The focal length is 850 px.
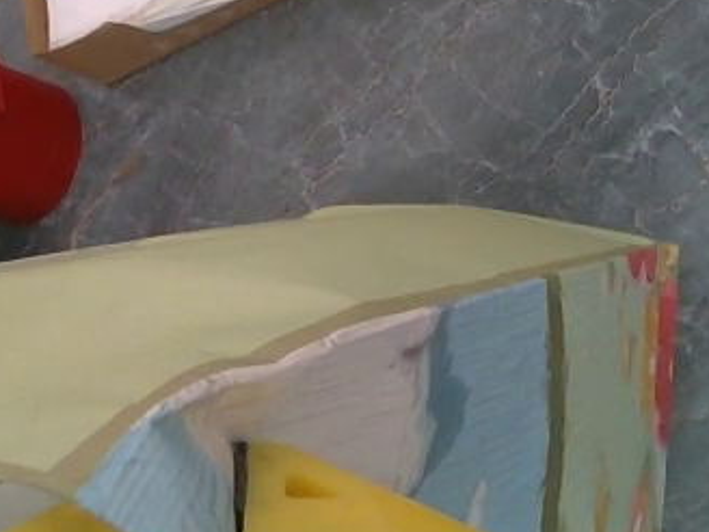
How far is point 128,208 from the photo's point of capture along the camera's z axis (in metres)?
0.46

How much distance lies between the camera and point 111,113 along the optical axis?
473 mm

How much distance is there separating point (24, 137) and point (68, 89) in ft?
0.20

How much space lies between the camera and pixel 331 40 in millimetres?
410

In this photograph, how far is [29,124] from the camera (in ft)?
1.46

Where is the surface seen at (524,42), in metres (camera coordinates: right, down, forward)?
(0.072, -0.097, 0.366)

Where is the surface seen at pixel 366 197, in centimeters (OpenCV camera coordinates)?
(0.5, -3.2, 39.2)

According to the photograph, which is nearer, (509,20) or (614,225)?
(614,225)

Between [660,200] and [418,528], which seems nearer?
[418,528]

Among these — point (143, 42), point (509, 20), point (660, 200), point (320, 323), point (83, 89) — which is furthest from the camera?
point (83, 89)

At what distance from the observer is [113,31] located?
1.353 feet

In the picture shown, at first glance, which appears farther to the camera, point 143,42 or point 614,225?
point 143,42

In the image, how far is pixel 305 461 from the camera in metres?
0.09

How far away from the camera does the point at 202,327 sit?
99 millimetres

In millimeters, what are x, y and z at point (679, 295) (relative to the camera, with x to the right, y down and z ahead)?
(118, 9, 330)

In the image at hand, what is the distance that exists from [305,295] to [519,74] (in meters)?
0.27

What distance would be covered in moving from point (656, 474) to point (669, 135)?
12.5 cm

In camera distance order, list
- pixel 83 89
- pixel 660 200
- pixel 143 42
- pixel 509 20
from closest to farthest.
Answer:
1. pixel 660 200
2. pixel 509 20
3. pixel 143 42
4. pixel 83 89

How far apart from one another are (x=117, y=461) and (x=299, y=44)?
14.66 inches

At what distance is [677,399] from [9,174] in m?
0.34

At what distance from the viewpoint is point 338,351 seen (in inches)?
3.98

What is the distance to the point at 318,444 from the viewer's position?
10.2 cm

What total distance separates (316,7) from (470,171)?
12.0 cm
